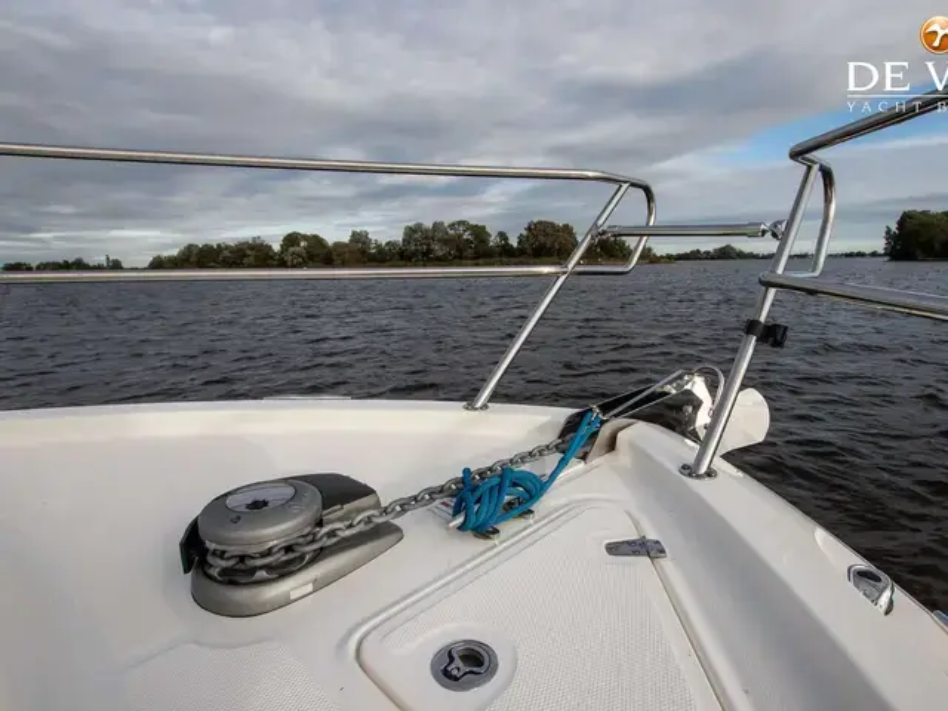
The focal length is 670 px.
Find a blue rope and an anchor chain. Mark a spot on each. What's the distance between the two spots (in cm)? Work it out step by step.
Blue rope: pixel (513, 486), depth: about 114.7 cm
Anchor chain: pixel (359, 522), depth: about 101.8 cm
Gap across the image: about 24.3 cm
Depth gap = 114.7 - 101.8 = 12.9 cm
Straight-line distance = sqrt(gap across the image^2 + depth gap^2) = sqrt(24.3^2 + 12.9^2) = 27.5 cm
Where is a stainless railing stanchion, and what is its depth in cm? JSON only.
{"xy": [751, 339], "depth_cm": 109.2}
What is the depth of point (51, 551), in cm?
106.5
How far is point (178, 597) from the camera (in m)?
0.97
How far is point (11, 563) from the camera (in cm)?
102.6
